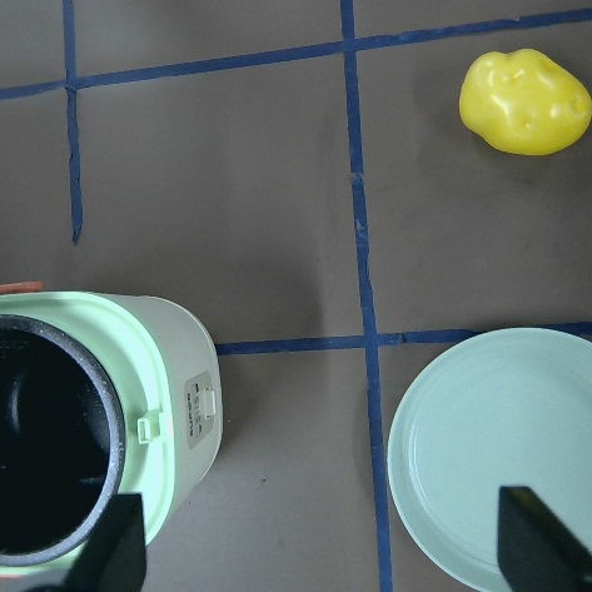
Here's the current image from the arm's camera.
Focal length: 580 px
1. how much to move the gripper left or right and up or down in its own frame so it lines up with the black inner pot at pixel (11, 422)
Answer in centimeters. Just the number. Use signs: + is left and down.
(20.6, 6.2)
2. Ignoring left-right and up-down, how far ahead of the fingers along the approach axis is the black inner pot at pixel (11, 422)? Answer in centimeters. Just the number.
26.2
